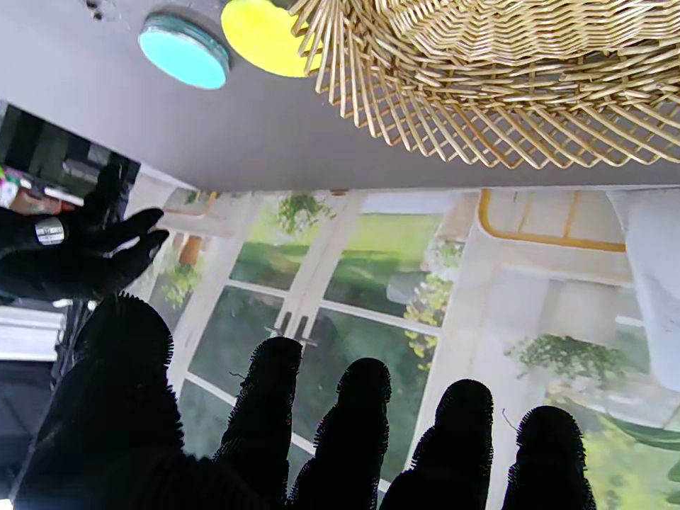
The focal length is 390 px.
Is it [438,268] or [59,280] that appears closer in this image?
[59,280]

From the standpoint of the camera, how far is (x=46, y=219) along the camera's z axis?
0.957 ft

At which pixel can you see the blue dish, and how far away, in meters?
(184, 52), 0.402 meters

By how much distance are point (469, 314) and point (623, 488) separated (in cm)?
22.8

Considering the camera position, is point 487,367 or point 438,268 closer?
point 487,367

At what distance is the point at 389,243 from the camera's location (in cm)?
62.0

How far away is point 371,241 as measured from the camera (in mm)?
642

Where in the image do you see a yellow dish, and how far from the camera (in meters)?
(263, 38), 0.342 meters

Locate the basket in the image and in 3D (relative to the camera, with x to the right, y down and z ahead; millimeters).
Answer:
(538,77), at (143, -127, 290)

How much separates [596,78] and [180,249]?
2.934 feet

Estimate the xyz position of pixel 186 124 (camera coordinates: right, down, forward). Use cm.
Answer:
(-24.7, -20.9, 62.0)

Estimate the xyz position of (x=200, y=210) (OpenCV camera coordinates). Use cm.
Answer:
(-34.8, -11.1, 95.7)

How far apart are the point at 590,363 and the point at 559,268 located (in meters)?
0.111

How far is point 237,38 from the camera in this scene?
349mm

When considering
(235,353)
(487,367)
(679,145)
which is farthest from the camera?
(235,353)

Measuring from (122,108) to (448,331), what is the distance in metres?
0.621

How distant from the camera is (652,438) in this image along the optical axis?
379 millimetres

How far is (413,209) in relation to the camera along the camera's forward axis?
0.623 m

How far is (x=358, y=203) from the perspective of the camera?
696 mm

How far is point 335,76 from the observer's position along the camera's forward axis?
0.277 m
